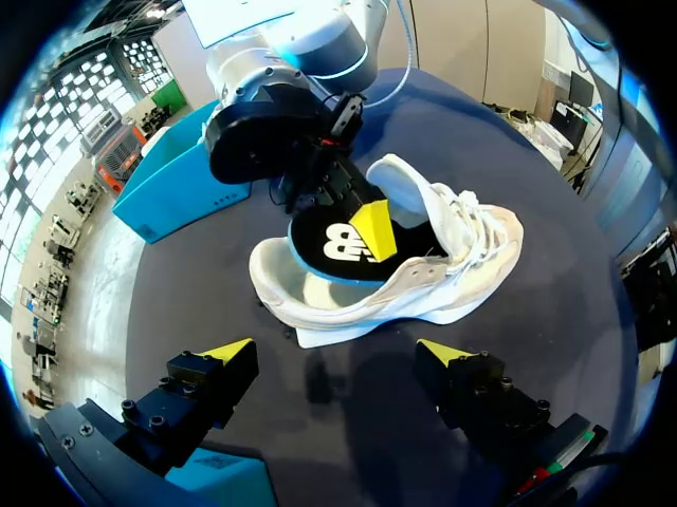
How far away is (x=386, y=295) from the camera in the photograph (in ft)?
0.480

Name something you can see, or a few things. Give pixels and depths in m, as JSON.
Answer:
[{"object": "insole", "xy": [333, 246], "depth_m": 0.137}]

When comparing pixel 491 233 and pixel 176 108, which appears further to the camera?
pixel 176 108

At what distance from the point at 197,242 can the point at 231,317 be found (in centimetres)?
18.0

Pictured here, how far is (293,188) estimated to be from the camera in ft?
0.614

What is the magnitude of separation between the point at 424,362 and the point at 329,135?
0.517 ft

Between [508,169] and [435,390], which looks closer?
[435,390]

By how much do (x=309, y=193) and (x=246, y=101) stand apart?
0.315ft

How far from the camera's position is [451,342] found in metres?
0.200

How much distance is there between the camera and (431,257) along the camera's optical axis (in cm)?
14.1

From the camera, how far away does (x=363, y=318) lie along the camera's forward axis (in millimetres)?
159

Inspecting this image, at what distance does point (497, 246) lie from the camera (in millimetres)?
166

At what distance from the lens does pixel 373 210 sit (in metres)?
0.142

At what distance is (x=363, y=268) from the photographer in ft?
0.461

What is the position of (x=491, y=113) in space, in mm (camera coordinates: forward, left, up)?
(396, -417, 392)

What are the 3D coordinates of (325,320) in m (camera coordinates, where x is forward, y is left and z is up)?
(0.159, 0.008, -0.045)

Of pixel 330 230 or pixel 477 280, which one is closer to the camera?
pixel 330 230

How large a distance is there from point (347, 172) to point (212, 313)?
0.858 ft
